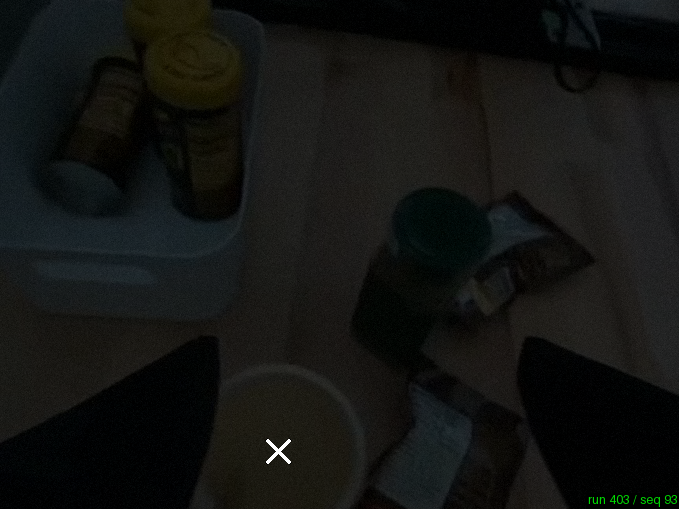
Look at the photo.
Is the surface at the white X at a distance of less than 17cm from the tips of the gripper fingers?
Yes.
